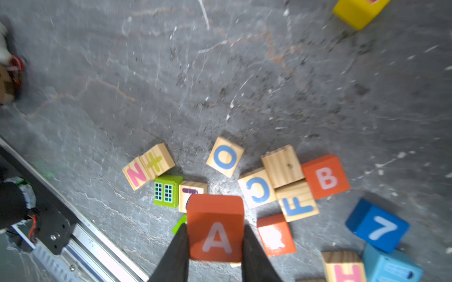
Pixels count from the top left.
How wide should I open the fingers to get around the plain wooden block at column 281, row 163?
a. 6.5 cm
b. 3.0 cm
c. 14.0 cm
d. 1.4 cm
b
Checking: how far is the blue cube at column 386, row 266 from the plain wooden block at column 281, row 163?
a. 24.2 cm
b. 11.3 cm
b
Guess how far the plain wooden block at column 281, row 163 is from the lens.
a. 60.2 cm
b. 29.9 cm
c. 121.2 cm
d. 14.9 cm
d
